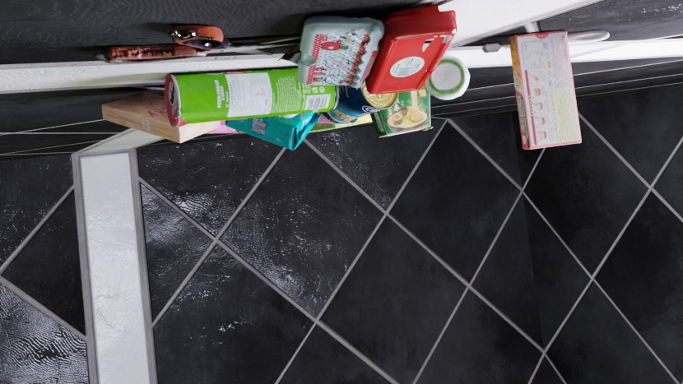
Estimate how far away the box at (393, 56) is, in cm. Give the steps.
Edges: (299, 59), (451, 43)
Actual size: about 16.6 cm
Size in pixels = sqrt((451 - 299)^2 + (59 - 43)^2) = 153 px
Focal length: about 760 px
Depth = focal length * actual size / size in pixels = 760 * 16.6 / 153 = 82.5 cm
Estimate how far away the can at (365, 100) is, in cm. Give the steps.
Edges: (325, 113), (396, 100)
Actual size: about 10.8 cm
Size in pixels = sqrt((396 - 325)^2 + (113 - 100)^2) = 72 px
Depth = focal length * actual size / size in pixels = 760 * 10.8 / 72 = 114.0 cm
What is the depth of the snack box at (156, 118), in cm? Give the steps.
Edges: (110, 101), (209, 131)
Actual size: about 15.0 cm
Size in pixels = sqrt((209 - 110)^2 + (131 - 101)^2) = 103 px
Depth = focal length * actual size / size in pixels = 760 * 15.0 / 103 = 110.7 cm
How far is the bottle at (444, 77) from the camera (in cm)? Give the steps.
Edges: (461, 60), (438, 99)
Actual size: about 7.3 cm
Size in pixels = sqrt((461 - 438)^2 + (99 - 60)^2) = 45 px
Depth = focal length * actual size / size in pixels = 760 * 7.3 / 45 = 123.3 cm
